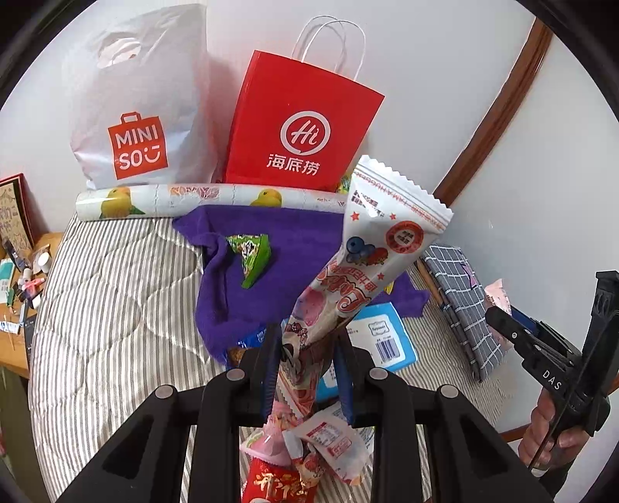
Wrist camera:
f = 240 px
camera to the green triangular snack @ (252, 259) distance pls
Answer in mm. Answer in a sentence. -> The estimated depth of the green triangular snack @ (252, 259) from the camera is 290 mm.
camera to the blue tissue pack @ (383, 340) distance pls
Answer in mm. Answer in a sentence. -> The estimated depth of the blue tissue pack @ (383, 340) from the camera is 255 mm.
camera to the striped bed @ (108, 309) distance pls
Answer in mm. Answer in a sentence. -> The estimated depth of the striped bed @ (108, 309) from the camera is 213 mm.
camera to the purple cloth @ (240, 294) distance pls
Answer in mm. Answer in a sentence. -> The estimated depth of the purple cloth @ (240, 294) from the camera is 294 mm.
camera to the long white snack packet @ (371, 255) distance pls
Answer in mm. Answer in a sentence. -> The estimated depth of the long white snack packet @ (371, 255) from the camera is 79 mm.
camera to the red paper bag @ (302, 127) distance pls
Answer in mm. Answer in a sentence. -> The estimated depth of the red paper bag @ (302, 127) from the camera is 336 mm.
